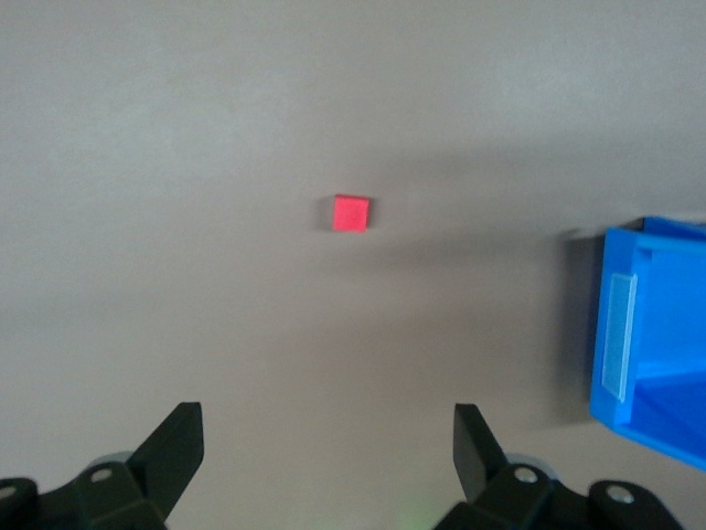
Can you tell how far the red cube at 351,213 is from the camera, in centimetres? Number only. 45.5
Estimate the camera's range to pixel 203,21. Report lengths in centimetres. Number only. 42.0
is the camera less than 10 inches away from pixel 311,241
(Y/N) N
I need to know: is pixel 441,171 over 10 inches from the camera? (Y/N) Y
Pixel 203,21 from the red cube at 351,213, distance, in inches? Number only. 9.4
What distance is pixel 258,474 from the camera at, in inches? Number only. 22.4
